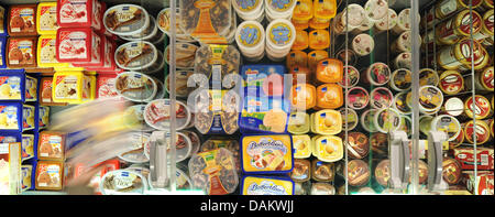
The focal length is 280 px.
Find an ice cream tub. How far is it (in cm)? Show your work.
Pixel: (266, 185)
Opposite edges: (241, 185), (294, 186)
Apparent span = √((294 − 241)² + (186 − 185)²) = 53 px
True span ≈ 16.9 cm
Depth = focal length × true span / apparent span = 280 × 16.9 / 53 = 89.3 cm
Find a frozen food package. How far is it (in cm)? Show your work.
Pixel: (266, 154)
Opposite edges: (241, 154), (293, 153)
Apparent span = √((293 − 241)² + (154 − 153)²) = 52 px
True span ≈ 16.8 cm
Depth = focal length × true span / apparent span = 280 × 16.8 / 52 = 90.5 cm
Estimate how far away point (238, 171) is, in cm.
92.7
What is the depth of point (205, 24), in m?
0.876
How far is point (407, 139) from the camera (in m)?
0.835
